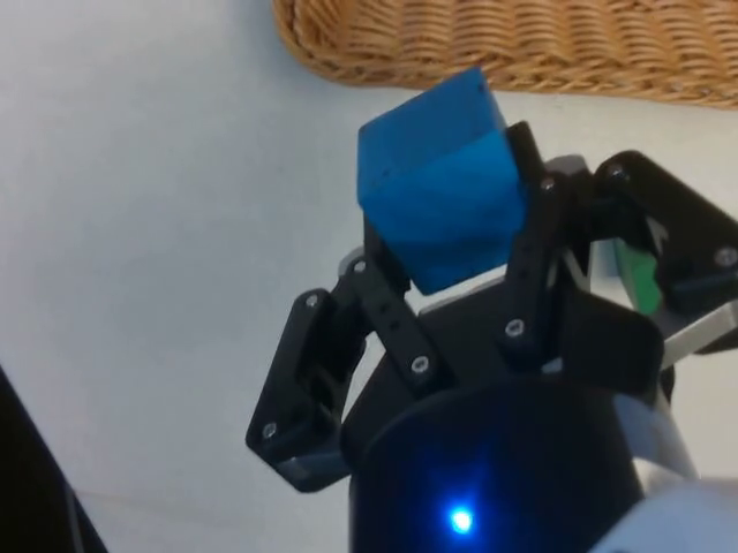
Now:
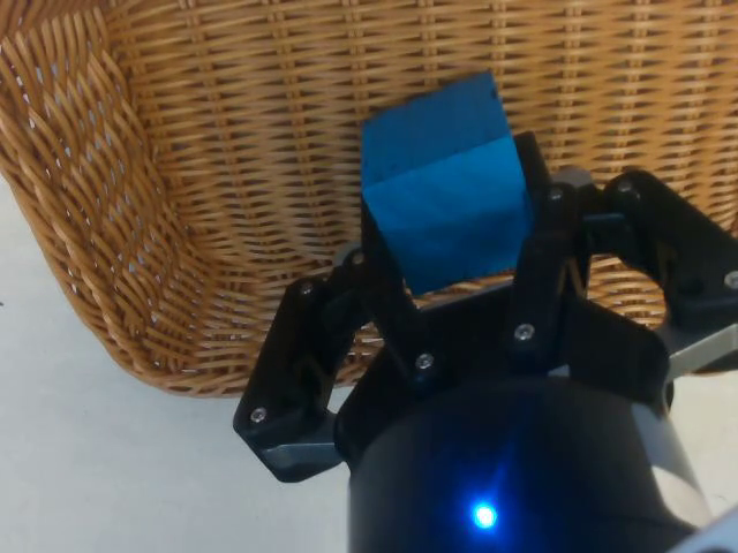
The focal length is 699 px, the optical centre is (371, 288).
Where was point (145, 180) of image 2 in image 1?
out of view
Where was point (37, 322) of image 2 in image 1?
[156, 25]
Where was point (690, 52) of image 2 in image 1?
out of view
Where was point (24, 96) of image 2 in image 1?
out of view
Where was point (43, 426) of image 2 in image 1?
[121, 161]
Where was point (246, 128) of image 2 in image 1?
out of view
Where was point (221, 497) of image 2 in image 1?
[273, 278]
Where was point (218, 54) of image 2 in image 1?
out of view
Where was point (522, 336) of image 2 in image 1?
moved
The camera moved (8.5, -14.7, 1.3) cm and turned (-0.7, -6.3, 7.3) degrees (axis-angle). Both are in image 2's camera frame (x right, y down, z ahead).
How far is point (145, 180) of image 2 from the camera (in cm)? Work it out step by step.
Same point in image 1: out of view, so can't triangulate
Depth ~ 27.9 cm
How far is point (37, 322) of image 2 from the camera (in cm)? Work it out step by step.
Same point in image 1: (156, 25)
Lens distortion: small
Without the rotation = (156, 25) rotated by (0.7, 6.3, -7.3) degrees = (206, 47)
Disparity in y = 47 - 322 = -275 px
Pixels from centre = 47 - 288 = -241 px
Depth = (focal length * move down - pixels from centre * move ahead) / disparity = (699 * (-14.7) - (-241) * 1.3) / (-275) = (-10275.3 - (-313.3)) / (-275) = -9962 / (-275) = 36.2 cm
